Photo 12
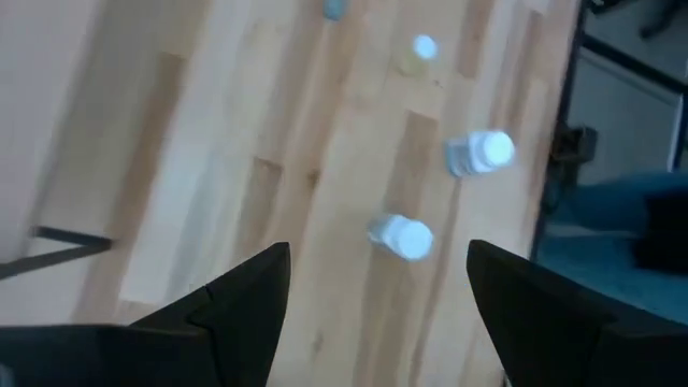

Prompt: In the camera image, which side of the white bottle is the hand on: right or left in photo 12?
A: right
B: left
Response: B

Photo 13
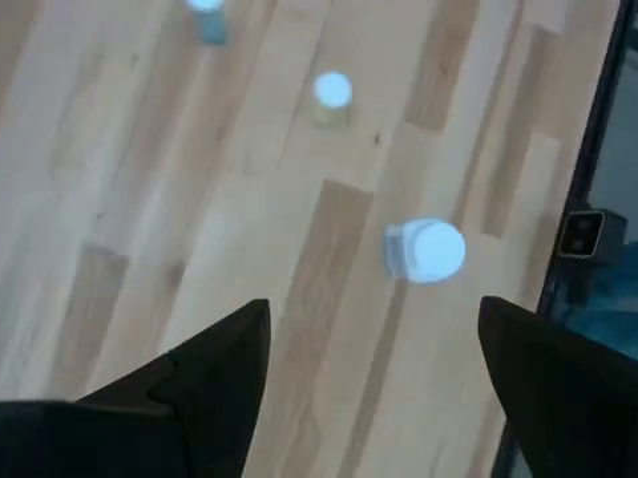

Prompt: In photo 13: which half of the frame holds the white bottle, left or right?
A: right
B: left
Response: A

